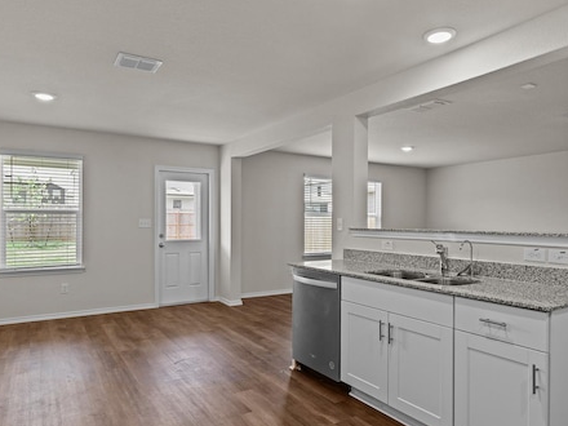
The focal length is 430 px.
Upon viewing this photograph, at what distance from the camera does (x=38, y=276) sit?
17.7 ft

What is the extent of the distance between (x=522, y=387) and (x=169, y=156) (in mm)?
5384

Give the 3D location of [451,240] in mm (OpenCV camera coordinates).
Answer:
(1180, 196, 2996)

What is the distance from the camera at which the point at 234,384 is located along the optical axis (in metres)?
3.32

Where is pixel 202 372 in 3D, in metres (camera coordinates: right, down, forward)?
(-0.68, 1.32, 3.57)

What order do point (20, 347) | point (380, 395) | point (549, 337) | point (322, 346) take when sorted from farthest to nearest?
point (20, 347)
point (322, 346)
point (380, 395)
point (549, 337)

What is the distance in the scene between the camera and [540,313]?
187 centimetres

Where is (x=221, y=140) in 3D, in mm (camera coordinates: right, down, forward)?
(-901, -1052, 6213)

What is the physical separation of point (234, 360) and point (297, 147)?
12.5ft

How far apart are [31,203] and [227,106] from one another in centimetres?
286

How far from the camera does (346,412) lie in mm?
2808

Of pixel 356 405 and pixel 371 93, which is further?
pixel 371 93

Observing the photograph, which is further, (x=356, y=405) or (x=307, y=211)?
(x=307, y=211)

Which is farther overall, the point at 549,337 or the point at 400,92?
the point at 400,92

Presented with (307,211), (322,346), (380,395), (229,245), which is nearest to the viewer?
(380,395)

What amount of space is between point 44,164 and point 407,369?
195 inches

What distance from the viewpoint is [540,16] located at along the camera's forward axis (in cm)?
243

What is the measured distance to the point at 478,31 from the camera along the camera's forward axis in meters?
2.64

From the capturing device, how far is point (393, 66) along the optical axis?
3261 millimetres

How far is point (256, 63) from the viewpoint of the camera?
3280 mm

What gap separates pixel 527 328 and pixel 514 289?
1.27 feet

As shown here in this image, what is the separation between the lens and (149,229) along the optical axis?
6.12m

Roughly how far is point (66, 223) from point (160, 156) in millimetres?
1532
